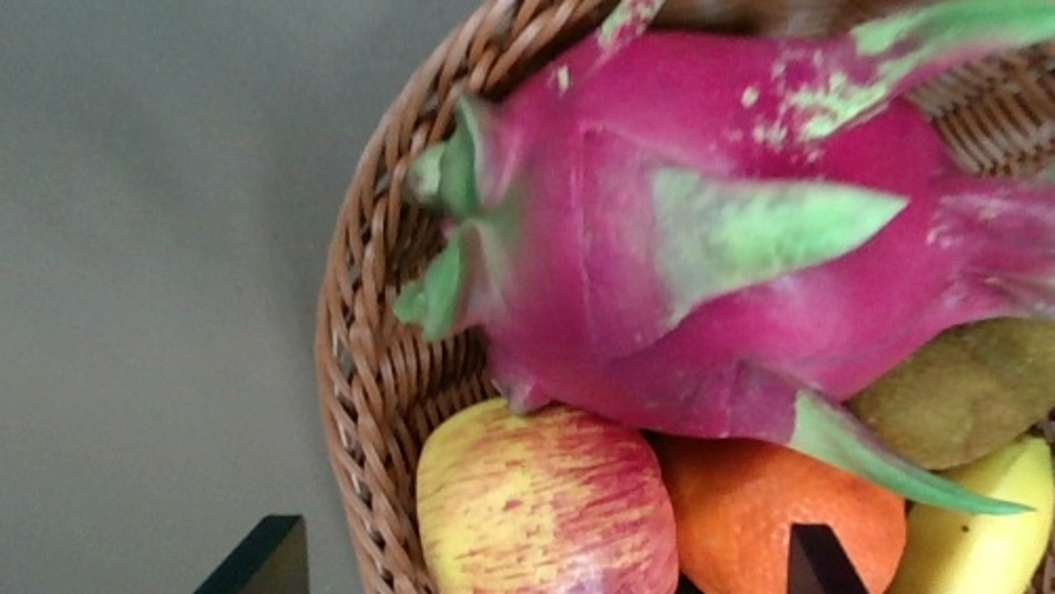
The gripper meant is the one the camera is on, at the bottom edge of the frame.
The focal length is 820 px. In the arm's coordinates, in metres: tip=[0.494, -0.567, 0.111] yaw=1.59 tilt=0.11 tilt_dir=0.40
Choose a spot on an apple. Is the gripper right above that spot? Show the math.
Apple: at (548, 540)
Where the gripper would land: (550, 521)
Error right in the image ≈ -0.001 m
Error up in the image ≈ -0.004 m
Image right, in the arm's axes = (cos(yaw), sin(yaw)) = (cos(1.59), sin(1.59)) = (-0.019, 1.000)
Image up, in the arm's axes = (-sin(yaw), cos(yaw)) = (-1.000, -0.019)
Move = error right · image right + error up · image up = -0.001 · (-0.019, 1.000) + (-0.004) · (-1.000, -0.019) = (0.004, -0.001) m
Target = tip + move = (0.494, -0.567) + (0.004, -0.001) = (0.498, -0.568) m
Length of the move = √(0.004² + (-0.001)²) = 0.004 m
Lined up (within 0.02 m)? 0.004 < 0.02, so yes
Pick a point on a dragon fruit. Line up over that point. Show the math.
Dragon fruit: at (721, 243)
Where the gripper would land: (550, 521)
Error right in the image ≈ 0.032 m
Error up in the image ≈ 0.067 m
Image right, in the arm's axes = (cos(yaw), sin(yaw)) = (cos(1.59), sin(1.59)) = (-0.019, 1.000)
Image up, in the arm's axes = (-sin(yaw), cos(yaw)) = (-1.000, -0.019)
Move = error right · image right + error up · image up = 0.032 · (-0.019, 1.000) + 0.067 · (-1.000, -0.019) = (-0.068, 0.031) m
Target = tip + move = (0.494, -0.567) + (-0.068, 0.031) = (0.426, -0.536) m
Length of the move = √((-0.068)² + 0.031²) = 0.075 m
Lined up to begin with (within 0.02 m)? 0.075 ≥ 0.02, so no
